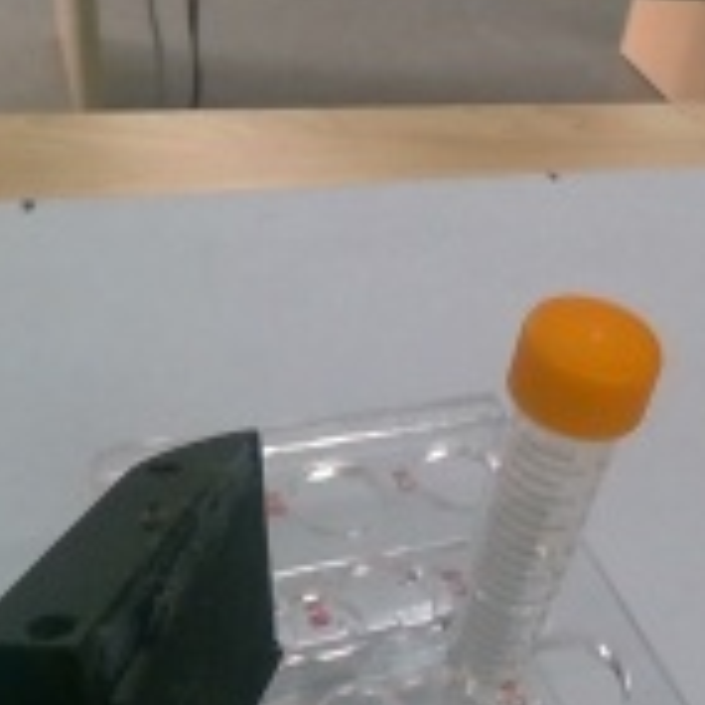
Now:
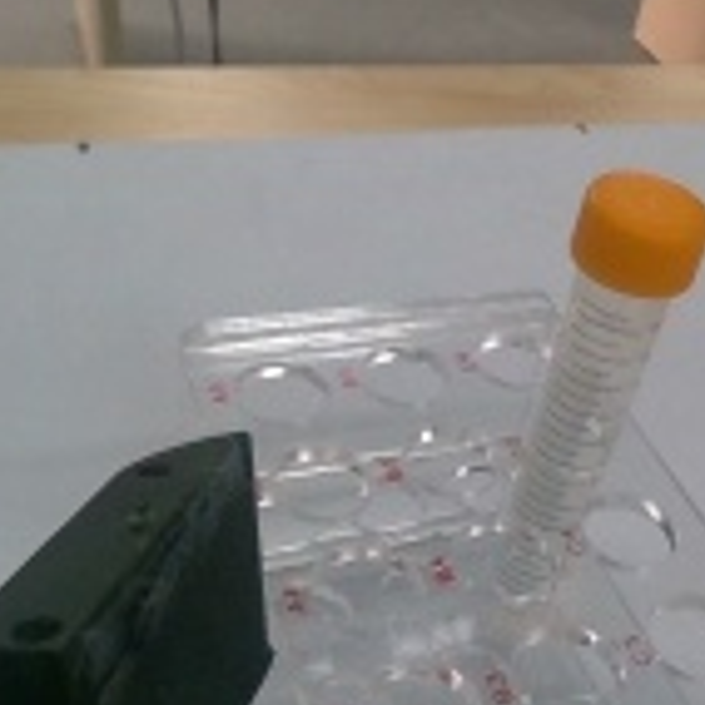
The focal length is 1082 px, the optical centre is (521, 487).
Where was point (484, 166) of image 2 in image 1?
[450, 220]
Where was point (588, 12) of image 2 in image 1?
[575, 26]
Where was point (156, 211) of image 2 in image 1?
[103, 276]
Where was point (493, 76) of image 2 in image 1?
[464, 118]
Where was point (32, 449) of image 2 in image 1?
out of view
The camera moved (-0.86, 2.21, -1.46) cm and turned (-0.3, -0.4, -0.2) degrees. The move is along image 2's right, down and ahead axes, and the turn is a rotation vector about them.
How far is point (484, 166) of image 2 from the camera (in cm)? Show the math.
Same point in image 1: (450, 220)
Lens distortion: small
Corrected for the turn = (450, 220) rotated by (0.3, 0.4, 0.2) degrees = (458, 214)
Shift in y = 214 - 166 = 48 px
Pixels from centre = 214 - 487 = -273 px
Depth = (focal length · move down - pixels from centre · move ahead) / shift = (1082 · 2.21 - (-273) · (-1.46)) / 48 = (2391.22 - 398.58) / 48 = 1992.64 / 48 = 41.5 cm
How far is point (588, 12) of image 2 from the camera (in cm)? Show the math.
Same point in image 1: (575, 26)
Lens distortion: small
Corrected for the turn = (575, 26) rotated by (0.3, 0.4, 0.2) degrees = (584, 19)
Shift in y = 19 - 12 = 7 px, too small to triangulate
Estimated depth ≈ 241.9 cm
